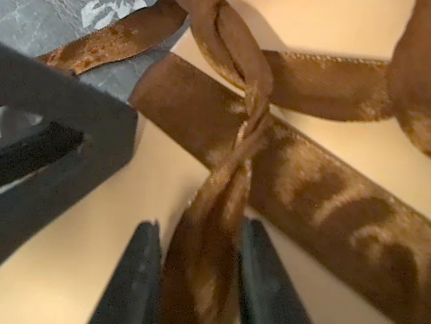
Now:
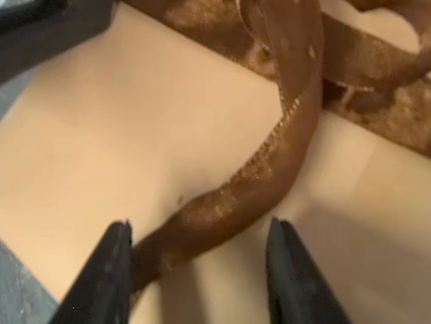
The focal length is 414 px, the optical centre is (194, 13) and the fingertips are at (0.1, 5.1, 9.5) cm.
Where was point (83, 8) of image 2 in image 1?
[102, 142]
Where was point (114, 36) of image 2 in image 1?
[137, 166]
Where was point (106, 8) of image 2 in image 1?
[129, 136]
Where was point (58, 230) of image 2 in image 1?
out of view
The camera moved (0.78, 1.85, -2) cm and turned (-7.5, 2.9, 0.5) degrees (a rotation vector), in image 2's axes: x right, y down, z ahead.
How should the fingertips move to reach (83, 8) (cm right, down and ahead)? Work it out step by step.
In image 1: (102, 142)
Lens distortion: small, but non-square pixels can throw off triangulation
Depth by eye ≈ 12.3 cm
Right of the camera = (x - centre x) * depth / focal length = (83 - 194) * 12.3 / 414 = -3.3 cm
Down from the camera = (y - centre y) * depth / focal length = (8 - 13) * 12.3 / 414 = -0.1 cm
Offset = (right, down, depth) - fingertips = (-3.3, -0.1, 12.3) - (0.1, 5.1, 9.5) = (-3.4, -5.2, 2.8) cm
Between the fingers? no
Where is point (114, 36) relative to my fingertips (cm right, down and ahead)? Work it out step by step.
In image 1: (137, 166)
Lens distortion: small, but non-square pixels can throw off triangulation
Depth by eye ≈ 13.2 cm
Right of the camera = (x - centre x) * depth / focal length = (114 - 194) * 13.2 / 414 = -2.6 cm
Down from the camera = (y - centre y) * depth / focal length = (36 - 13) * 13.2 / 414 = 0.7 cm
Offset = (right, down, depth) - fingertips = (-2.6, 0.7, 13.2) - (0.1, 5.1, 9.5) = (-2.7, -4.4, 3.7) cm
Between the fingers? no
